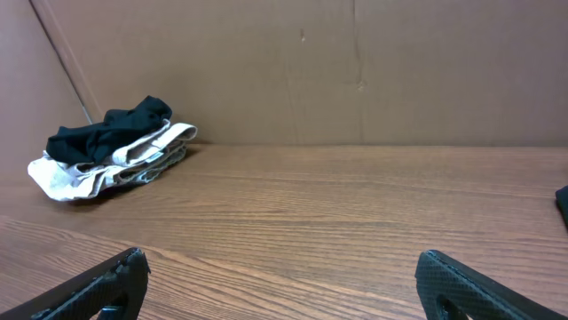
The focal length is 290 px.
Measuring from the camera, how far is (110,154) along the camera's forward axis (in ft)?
1.93

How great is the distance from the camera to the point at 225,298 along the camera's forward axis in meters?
0.32

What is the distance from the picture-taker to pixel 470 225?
1.173 ft

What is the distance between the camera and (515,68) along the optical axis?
18.27 inches

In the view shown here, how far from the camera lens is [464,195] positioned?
415 mm

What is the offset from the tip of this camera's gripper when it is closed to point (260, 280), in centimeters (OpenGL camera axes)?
(-2.4, -10.6, -23.8)

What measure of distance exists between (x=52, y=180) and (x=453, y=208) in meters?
0.73

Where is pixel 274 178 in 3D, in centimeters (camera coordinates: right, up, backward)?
(-1.3, -3.7, -55.7)

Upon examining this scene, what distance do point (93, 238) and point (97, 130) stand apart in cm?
22.6

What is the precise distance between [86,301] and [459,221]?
1.344 ft

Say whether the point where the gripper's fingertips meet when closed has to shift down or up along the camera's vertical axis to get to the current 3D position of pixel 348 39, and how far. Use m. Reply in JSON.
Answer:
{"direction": "up", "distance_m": 0.254}

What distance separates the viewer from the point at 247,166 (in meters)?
0.62

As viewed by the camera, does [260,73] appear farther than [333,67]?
Yes

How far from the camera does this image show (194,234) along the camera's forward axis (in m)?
0.43

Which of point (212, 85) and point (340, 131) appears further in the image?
point (212, 85)

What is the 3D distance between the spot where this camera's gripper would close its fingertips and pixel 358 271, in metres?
0.26

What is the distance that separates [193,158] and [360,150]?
15.93 inches

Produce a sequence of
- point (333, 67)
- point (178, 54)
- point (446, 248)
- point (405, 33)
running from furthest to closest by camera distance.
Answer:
point (178, 54)
point (333, 67)
point (405, 33)
point (446, 248)

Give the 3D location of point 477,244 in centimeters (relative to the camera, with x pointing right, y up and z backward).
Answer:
(22.6, -9.9, -32.8)

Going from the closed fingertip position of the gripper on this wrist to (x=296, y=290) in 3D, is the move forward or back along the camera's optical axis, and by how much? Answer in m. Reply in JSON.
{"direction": "forward", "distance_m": 0.218}

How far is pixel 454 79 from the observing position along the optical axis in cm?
50.3

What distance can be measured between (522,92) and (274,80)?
0.45 m

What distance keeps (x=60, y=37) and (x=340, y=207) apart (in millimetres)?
927

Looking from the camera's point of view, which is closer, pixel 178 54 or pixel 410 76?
pixel 410 76

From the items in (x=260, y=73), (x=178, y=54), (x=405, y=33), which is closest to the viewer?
(x=405, y=33)

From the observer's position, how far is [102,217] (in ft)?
1.72

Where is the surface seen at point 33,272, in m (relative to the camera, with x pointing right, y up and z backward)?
(-0.358, -0.164, -0.411)
